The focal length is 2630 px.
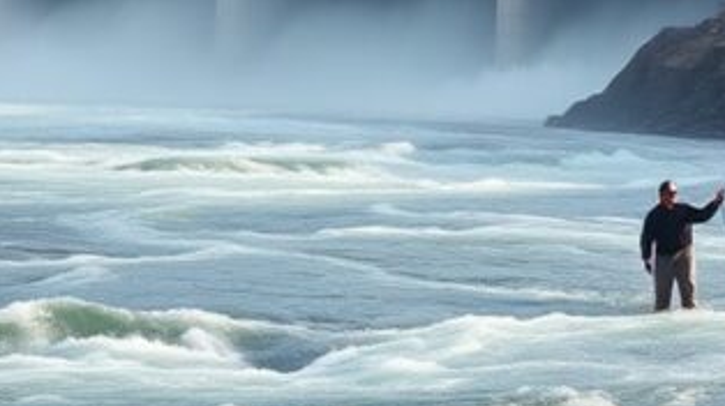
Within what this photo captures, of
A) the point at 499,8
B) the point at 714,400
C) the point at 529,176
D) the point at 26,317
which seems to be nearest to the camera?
the point at 714,400

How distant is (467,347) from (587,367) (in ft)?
5.94

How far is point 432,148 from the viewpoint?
199 ft

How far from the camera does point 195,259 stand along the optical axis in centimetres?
3598

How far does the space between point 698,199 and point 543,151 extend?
13.3m

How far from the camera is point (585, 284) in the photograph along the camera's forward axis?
33249mm

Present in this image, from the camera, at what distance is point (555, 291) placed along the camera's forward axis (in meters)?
32.4

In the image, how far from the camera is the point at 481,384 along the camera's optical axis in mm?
24699

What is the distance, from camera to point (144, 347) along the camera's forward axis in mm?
26809

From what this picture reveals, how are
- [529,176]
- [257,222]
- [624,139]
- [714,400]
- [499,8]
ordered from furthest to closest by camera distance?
1. [499,8]
2. [624,139]
3. [529,176]
4. [257,222]
5. [714,400]

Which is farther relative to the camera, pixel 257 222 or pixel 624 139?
pixel 624 139

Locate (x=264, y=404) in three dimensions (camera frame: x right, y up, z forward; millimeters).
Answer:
(-875, -1802, 23408)

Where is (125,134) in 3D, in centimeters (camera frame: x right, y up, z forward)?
(-586, 169, 6492)

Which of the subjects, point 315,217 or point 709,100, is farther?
point 709,100

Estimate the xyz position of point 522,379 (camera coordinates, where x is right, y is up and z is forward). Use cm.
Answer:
(152, -167, 2493)

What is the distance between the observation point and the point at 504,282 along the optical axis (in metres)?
33.6

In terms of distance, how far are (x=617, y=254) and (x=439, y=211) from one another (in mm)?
8098

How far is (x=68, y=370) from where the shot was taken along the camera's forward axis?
83.0 ft

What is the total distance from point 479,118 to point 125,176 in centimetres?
2652

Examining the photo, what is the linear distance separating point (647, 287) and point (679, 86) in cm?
3359

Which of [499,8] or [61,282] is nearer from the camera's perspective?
[61,282]

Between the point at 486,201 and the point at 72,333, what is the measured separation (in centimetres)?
1966

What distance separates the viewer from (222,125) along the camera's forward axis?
6948cm
